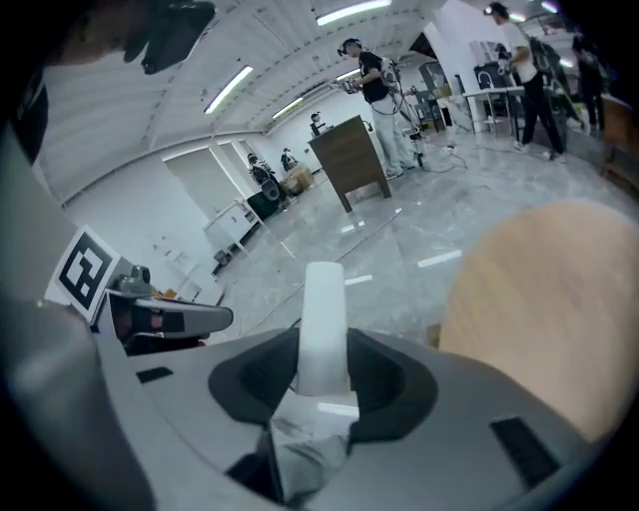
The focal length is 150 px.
Verify: the trash at column 323, row 309 has smaller depth from the camera than the spot at column 242, row 153.
Answer: yes
Find the distance between the spot at column 320, row 226 and the camera. Answer in feet.
Answer: 5.0
What's the z-distance of the spot at column 334, row 147 from the camera (feet)?
Answer: 3.4
Which one is deeper in the image, the spot at column 298, row 249 or the spot at column 231, row 222?
Answer: spot at column 231, row 222
Which has the larger distance to the camera, the spot at column 460, row 209 or the spot at column 342, row 217?
Answer: spot at column 342, row 217
